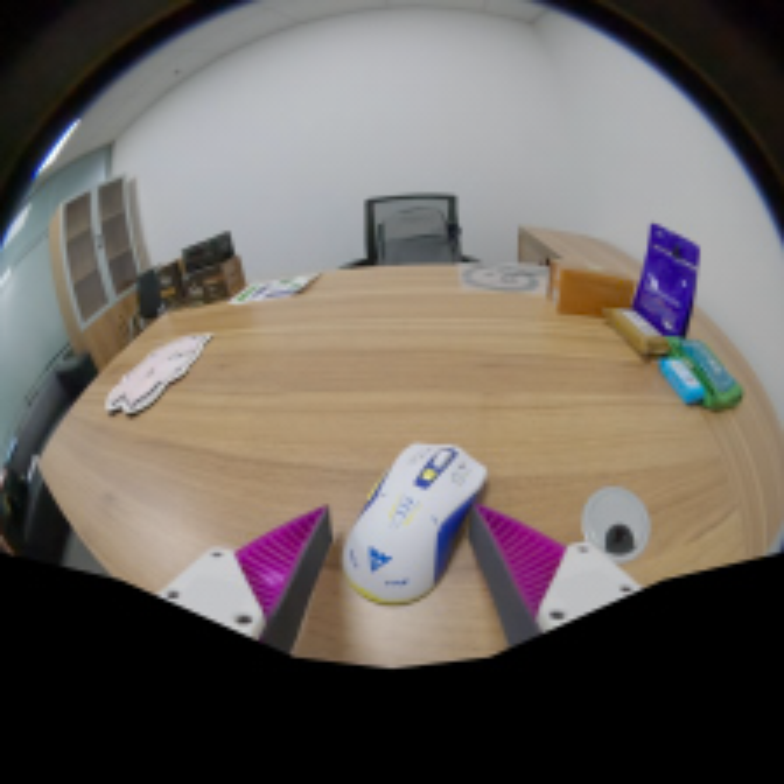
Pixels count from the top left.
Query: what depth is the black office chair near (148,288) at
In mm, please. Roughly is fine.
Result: Roughly 1683 millimetres.
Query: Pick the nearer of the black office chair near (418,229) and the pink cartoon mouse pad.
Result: The pink cartoon mouse pad, it seems.
